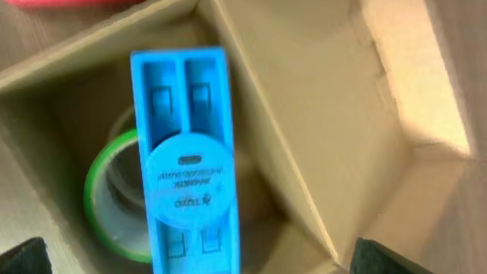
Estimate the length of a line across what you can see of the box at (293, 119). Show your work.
Real span ≈ 27.9 cm
Edges: (45, 203), (449, 68)
Apparent span = √((449 - 45)² + (203 - 68)²) = 426 px
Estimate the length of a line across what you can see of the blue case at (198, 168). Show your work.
Real span ≈ 5.1 cm
Edges: (142, 174), (234, 165)
Apparent span = √((234 - 142)² + (174 - 165)²) = 92 px
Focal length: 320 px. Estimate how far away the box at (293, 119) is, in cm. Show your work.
Distance = focal length · real span / apparent span = 320 · 27.9 / 426 = 21.0 cm
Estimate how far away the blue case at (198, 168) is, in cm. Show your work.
Distance = focal length · real span / apparent span = 320 · 5.1 / 92 = 17.7 cm
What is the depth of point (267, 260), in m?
0.23
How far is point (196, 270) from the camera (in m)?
0.20
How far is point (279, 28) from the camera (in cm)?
19.4
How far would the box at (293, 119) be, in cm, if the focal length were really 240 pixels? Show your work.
Distance = focal length · real span / apparent span = 240 · 27.9 / 426 = 15.7 cm
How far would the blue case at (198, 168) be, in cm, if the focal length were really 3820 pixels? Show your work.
Distance = focal length · real span / apparent span = 3820 · 5.1 / 92 = 211.8 cm
